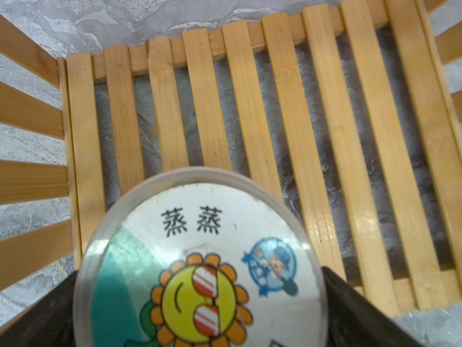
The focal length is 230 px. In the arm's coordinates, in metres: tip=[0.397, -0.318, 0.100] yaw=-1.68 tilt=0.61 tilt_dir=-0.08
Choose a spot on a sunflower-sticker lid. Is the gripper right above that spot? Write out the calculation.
Sunflower-sticker lid: at (200, 270)
Spot straight below the gripper: (200, 276)
Offset right in the picture: about 0.001 m
Offset up in the picture: about 0.011 m
Picture right, in the arm's axes = (cos(yaw), sin(yaw)) = (cos(-1.68), sin(-1.68)) = (-0.109, -0.994)
Picture up, in the arm's axes = (-sin(yaw), cos(yaw)) = (0.994, -0.109)
Move = offset right * picture right + offset up * picture up = 0.001 * (-0.109, -0.994) + 0.011 * (0.994, -0.109) = (0.011, -0.002) m
Goal = tip + move = (0.397, -0.318) + (0.011, -0.002) = (0.408, -0.320) m
Length of the move = sqrt(0.011^2 + (-0.002)^2) = 0.011 m
Lined up (within 0.02 m)? 0.011 < 0.02, so yes
